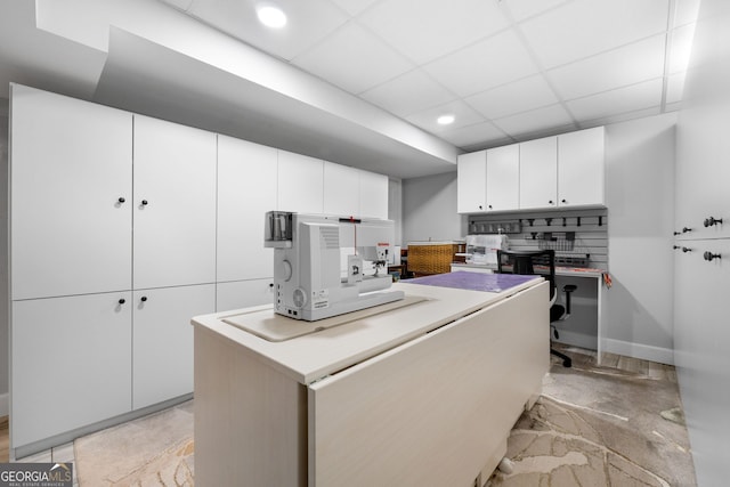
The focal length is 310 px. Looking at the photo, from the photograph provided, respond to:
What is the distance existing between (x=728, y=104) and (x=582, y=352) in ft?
10.2

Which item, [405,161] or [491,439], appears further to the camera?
[405,161]

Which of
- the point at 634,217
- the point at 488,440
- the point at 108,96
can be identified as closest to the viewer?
the point at 488,440

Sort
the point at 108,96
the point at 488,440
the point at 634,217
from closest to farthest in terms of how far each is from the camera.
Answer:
the point at 488,440 < the point at 108,96 < the point at 634,217

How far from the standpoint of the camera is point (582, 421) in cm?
205

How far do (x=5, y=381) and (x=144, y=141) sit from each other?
196 cm

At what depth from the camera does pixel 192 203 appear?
2342 millimetres

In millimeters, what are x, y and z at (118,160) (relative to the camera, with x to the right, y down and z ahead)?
(-1604, -541, 2010)

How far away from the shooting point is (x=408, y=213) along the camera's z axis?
520cm

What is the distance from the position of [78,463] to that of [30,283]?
1.03 m

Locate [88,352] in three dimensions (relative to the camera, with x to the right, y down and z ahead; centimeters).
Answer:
(-171, 68, 191)

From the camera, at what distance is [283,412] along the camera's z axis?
2.45ft

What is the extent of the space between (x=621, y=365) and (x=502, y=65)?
9.84ft

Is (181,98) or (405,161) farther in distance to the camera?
(405,161)

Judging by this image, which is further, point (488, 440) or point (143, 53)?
point (143, 53)

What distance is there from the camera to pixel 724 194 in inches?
41.8

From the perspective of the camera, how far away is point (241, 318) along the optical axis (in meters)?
1.17

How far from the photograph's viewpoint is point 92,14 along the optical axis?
1536 millimetres

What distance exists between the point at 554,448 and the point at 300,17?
2.92 m

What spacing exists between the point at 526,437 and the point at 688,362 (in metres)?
1.07

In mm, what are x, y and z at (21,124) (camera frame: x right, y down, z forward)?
(-1887, -651, 1697)

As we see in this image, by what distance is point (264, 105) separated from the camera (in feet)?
8.12

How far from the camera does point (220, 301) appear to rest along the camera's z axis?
2.51 meters
